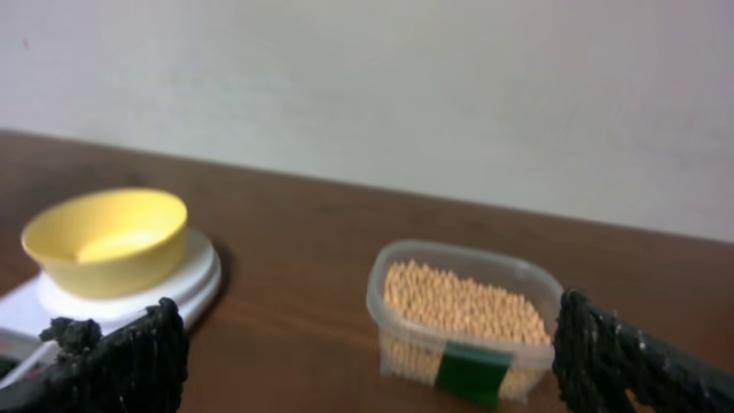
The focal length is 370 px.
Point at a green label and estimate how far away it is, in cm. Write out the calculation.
Pixel: (473, 368)
Endpoints: (442, 361), (502, 381)
Size in the image = √((502 - 442)² + (381 - 361)²) = 63 px
Physical size ≈ 4.4 cm
Depth = focal length × physical size / size in the image = 370 × 4.4 / 63 = 25.8 cm
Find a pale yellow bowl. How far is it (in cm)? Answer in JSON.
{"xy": [106, 242], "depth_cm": 35.0}
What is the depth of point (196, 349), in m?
0.310
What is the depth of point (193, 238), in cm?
38.0
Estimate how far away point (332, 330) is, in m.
0.340
